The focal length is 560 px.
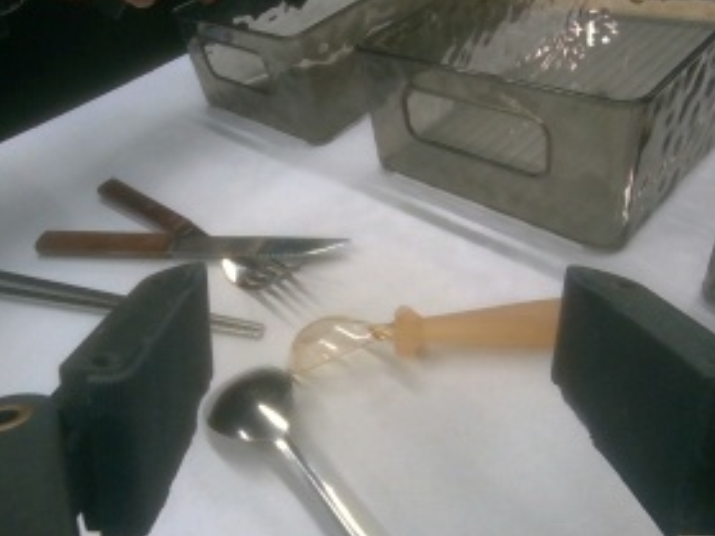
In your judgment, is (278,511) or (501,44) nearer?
(278,511)

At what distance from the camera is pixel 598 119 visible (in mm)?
219

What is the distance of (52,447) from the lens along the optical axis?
0.060 metres

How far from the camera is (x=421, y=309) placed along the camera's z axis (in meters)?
0.256

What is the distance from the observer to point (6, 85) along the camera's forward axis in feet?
3.756

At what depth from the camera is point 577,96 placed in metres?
0.218

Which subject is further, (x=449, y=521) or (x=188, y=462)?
(x=188, y=462)

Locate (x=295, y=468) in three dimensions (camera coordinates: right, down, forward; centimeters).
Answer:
(-2.3, 7.5, 20.8)

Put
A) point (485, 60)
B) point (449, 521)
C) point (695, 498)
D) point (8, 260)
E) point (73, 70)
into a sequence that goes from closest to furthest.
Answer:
1. point (695, 498)
2. point (449, 521)
3. point (8, 260)
4. point (485, 60)
5. point (73, 70)

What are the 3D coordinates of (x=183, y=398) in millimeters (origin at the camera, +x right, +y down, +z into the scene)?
(-27, 20, 85)

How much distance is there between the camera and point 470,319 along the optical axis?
0.749ft

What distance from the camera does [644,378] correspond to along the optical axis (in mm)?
80

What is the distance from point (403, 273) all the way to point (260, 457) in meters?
0.111

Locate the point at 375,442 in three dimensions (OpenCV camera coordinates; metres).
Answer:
(0.007, 0.065, 0.210)

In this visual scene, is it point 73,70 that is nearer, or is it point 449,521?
point 449,521

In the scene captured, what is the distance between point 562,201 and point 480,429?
112mm

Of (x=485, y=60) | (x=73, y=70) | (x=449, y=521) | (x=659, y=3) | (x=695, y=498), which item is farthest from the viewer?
(x=73, y=70)

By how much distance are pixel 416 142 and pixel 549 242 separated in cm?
8.9

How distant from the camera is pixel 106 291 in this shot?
0.307 metres

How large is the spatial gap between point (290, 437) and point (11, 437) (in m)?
0.162

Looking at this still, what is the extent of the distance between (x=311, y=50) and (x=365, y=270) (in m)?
0.150

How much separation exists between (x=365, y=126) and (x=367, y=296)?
0.534ft

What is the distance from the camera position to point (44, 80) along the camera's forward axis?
3.869 feet
